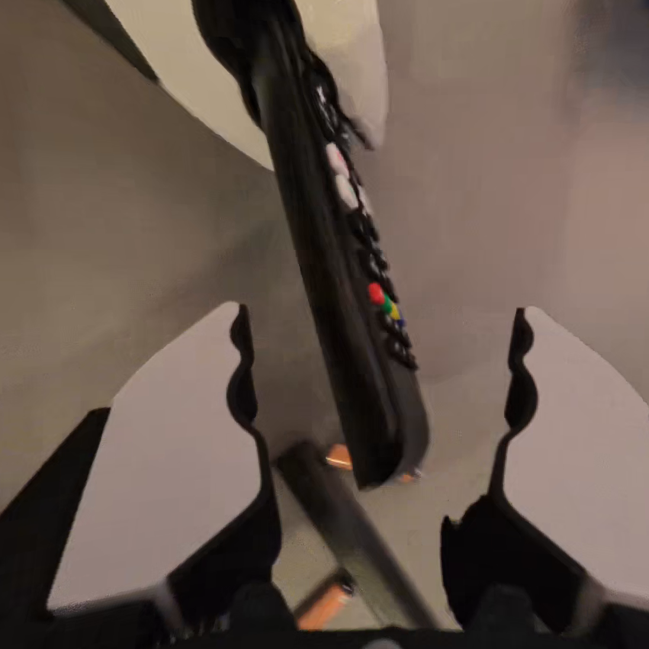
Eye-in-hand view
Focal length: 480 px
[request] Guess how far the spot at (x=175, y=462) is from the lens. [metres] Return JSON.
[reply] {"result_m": 0.080}
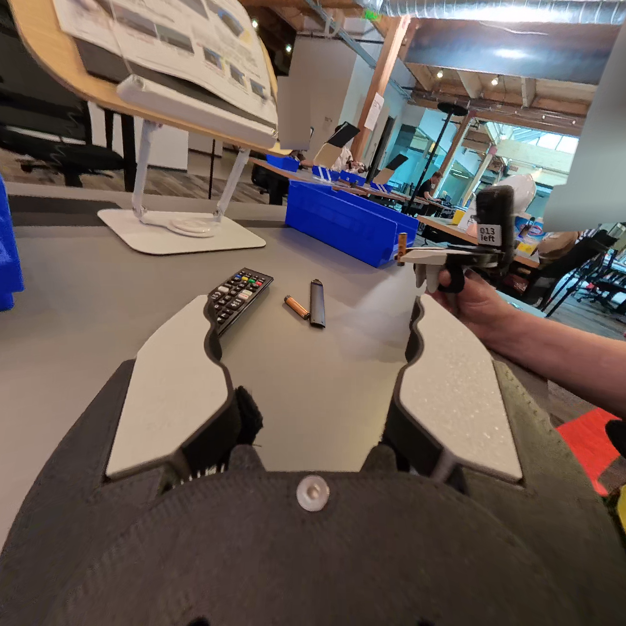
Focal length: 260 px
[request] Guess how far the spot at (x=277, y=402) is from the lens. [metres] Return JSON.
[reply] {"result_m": 0.211}
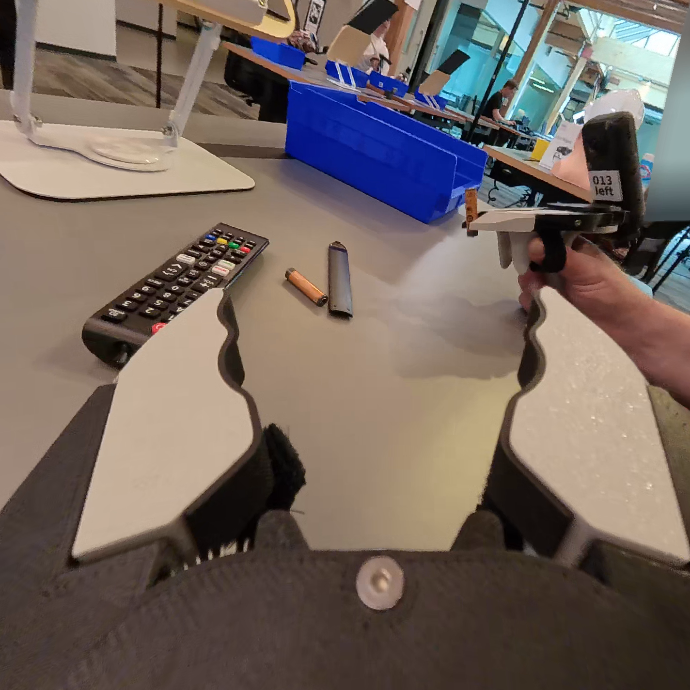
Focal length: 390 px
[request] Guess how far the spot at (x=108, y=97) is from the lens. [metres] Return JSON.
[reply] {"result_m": 3.074}
